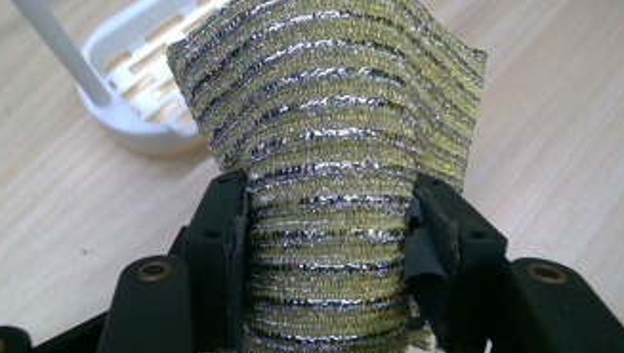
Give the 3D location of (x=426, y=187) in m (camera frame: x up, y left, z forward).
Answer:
(-0.003, -0.025, 0.094)

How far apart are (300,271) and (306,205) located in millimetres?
14

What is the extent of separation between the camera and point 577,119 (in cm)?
21.7

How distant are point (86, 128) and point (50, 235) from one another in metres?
0.05

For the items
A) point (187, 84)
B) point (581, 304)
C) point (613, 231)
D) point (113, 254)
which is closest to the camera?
point (581, 304)

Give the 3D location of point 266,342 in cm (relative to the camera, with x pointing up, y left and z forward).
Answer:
(-3.4, 1.0, 8.5)

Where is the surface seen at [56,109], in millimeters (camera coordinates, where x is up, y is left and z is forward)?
(32, 123, 193)

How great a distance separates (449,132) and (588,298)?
0.06 meters

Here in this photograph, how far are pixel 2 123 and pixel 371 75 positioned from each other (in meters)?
0.19

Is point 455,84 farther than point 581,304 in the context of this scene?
Yes

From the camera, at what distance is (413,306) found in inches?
3.52

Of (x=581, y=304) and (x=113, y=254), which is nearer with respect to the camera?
(x=581, y=304)

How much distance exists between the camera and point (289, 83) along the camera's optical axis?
93 millimetres

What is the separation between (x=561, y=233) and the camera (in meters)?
0.20

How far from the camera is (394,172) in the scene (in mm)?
90

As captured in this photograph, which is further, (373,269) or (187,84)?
(187,84)

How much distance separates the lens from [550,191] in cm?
20.4

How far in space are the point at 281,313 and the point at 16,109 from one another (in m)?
0.18

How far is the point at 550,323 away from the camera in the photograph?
6.0cm

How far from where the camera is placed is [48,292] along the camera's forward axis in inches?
6.63

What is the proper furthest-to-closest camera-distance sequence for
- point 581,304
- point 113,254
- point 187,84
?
1. point 113,254
2. point 187,84
3. point 581,304

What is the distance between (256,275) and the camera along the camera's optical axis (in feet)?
0.29

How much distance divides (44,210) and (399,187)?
165mm
